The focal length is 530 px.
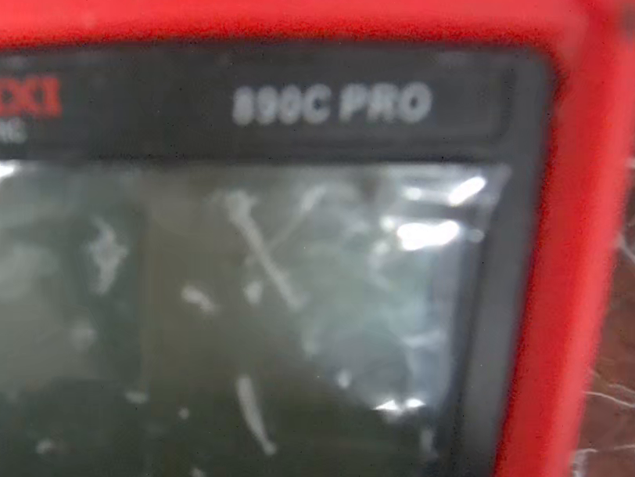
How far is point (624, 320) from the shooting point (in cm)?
30.3

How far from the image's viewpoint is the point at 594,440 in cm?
29.6

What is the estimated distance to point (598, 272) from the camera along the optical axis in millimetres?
54

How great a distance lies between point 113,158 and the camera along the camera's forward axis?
0.046 metres
